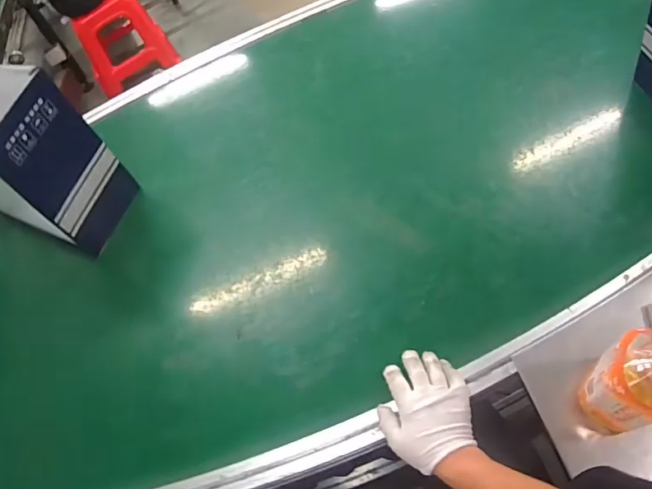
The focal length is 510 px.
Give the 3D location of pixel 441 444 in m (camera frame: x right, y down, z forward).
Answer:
(0.136, 0.236, 0.551)

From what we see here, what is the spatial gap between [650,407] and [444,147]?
0.499 m

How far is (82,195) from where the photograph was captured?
76.6 cm

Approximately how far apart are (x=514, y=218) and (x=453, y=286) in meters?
0.142

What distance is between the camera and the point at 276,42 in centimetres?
99.6

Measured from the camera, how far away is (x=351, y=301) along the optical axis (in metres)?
0.706

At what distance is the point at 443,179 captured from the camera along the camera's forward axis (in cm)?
74.4

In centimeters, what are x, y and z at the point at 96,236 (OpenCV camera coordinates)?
(-40.3, -1.0, 82.8)

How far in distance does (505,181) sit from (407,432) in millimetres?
396

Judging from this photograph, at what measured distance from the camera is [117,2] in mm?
1800

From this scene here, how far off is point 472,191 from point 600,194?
0.677 feet

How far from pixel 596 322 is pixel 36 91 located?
32.70 inches

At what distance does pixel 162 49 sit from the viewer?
6.746 ft

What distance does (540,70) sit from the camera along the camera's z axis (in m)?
0.808

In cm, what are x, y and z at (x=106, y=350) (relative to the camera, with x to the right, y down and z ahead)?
(-36.3, 18.2, 77.7)

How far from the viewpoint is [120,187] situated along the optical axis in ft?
2.754

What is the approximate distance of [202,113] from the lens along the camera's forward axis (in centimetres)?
94.1
